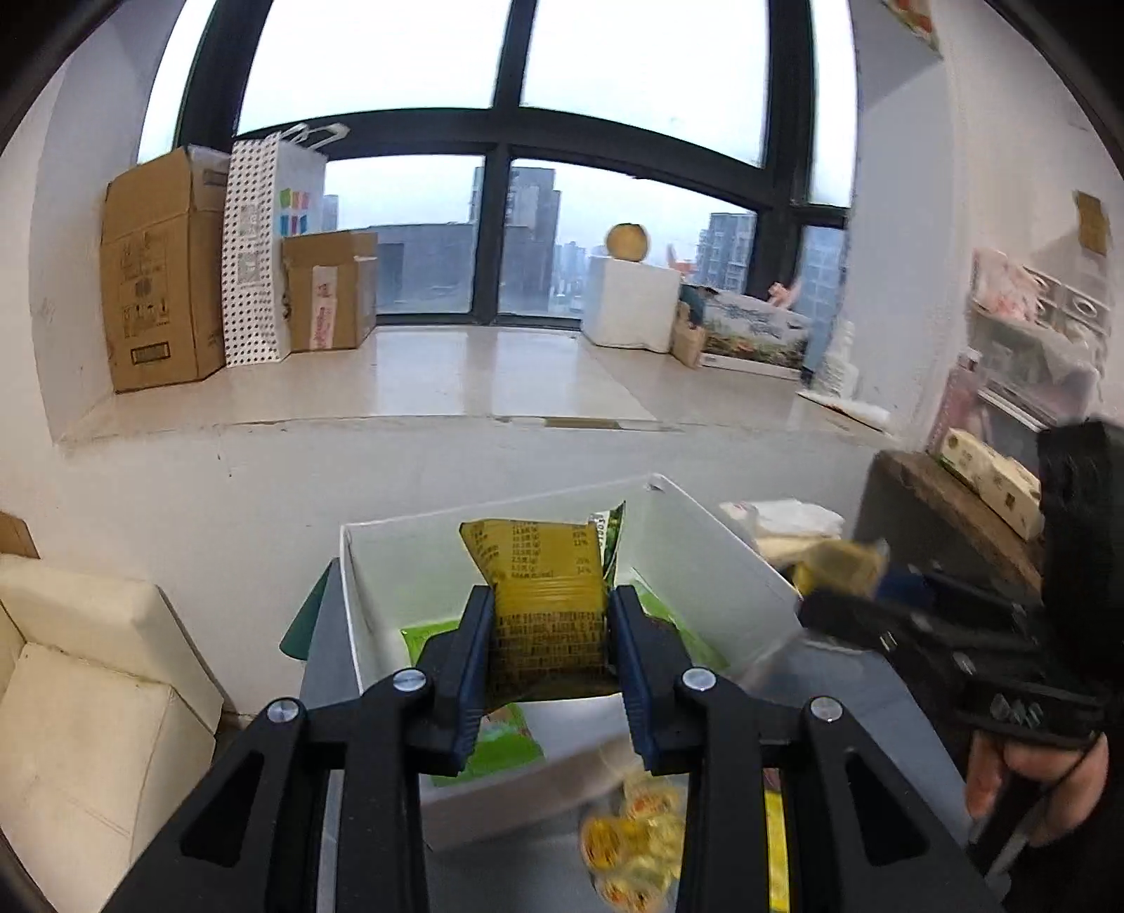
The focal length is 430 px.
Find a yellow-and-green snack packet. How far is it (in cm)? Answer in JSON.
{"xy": [545, 590], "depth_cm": 11.4}
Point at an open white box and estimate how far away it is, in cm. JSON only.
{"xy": [709, 555], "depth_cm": 35.2}
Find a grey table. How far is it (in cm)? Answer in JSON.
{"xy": [865, 694], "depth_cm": 31.1}
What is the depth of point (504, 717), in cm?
27.7
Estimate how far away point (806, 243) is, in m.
0.85
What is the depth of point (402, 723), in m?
0.07
